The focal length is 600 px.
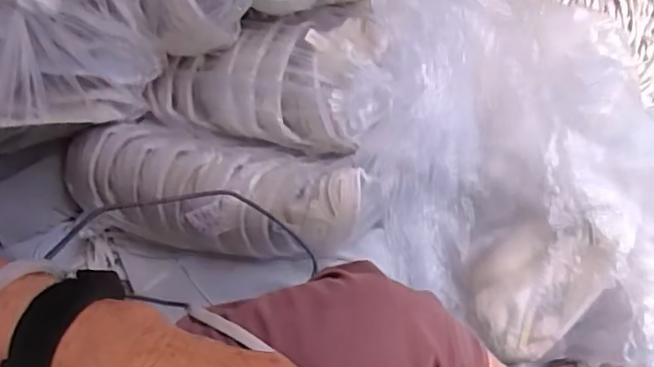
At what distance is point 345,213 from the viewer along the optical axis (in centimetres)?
69.6

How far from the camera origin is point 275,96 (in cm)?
72.2

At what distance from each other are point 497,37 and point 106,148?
0.500 metres

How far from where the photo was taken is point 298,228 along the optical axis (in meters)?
0.704

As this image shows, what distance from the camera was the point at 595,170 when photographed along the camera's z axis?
0.659 metres

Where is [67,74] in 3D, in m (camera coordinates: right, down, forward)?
(-0.313, -0.131, 0.729)

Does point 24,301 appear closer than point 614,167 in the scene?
Yes

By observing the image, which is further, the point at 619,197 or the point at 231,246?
the point at 231,246

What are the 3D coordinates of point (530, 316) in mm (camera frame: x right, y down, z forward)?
(227, 149, 676)

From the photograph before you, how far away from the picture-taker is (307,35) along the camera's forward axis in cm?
75.0

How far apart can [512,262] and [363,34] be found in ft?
1.066

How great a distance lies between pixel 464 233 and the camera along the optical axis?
0.722 metres

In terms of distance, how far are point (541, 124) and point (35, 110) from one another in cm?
59.6

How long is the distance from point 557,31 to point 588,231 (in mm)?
360

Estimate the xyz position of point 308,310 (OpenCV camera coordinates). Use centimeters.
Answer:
(-1.2, 8.0, 37.9)

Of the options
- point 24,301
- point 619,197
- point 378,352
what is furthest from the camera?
point 619,197

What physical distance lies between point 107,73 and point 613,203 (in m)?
0.622

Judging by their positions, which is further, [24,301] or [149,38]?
[149,38]

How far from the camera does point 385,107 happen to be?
704 millimetres

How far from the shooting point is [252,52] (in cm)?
77.0

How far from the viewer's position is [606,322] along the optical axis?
65.4 centimetres

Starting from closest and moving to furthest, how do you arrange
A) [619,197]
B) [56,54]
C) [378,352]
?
[378,352]
[619,197]
[56,54]

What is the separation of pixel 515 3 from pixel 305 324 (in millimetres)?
540
